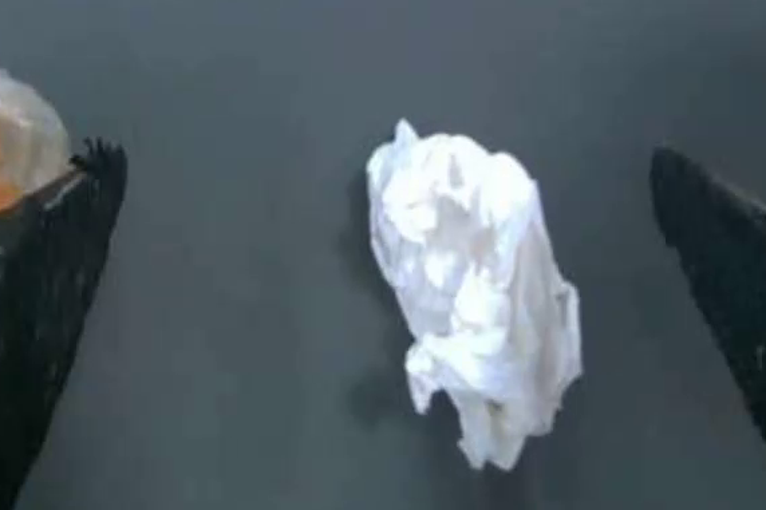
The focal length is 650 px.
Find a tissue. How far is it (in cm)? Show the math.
Position in the image: (476, 291)
Edges: (401, 309), (559, 267)
Span in the image = √((559 - 401)² + (309 - 267)²) = 163 px
Actual span ≈ 3.6 cm
Distance from the camera = focal length × actual span / span in the image = 650 × 3.6 / 163 = 14.4 cm
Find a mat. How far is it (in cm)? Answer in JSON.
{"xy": [264, 34], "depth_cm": 22.5}
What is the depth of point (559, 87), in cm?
21.9
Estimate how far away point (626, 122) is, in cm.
21.2
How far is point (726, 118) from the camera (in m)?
0.215
